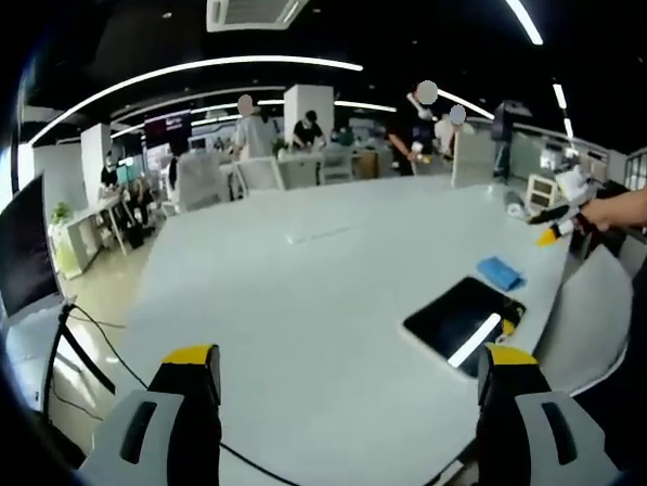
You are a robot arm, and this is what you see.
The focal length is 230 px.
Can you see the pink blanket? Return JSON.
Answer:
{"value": false}
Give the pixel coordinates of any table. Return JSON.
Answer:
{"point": [310, 295]}
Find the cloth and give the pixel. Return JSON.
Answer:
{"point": [500, 271]}
